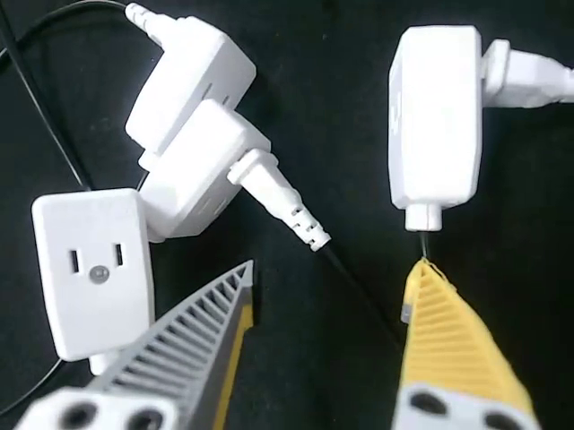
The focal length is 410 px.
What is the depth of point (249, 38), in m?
0.165
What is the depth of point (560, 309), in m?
0.119
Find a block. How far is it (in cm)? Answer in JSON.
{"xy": [95, 269], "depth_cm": 12.0}
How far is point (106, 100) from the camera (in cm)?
18.7
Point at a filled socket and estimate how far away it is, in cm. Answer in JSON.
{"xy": [435, 124], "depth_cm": 10.7}
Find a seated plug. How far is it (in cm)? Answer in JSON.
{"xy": [529, 76], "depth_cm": 10.9}
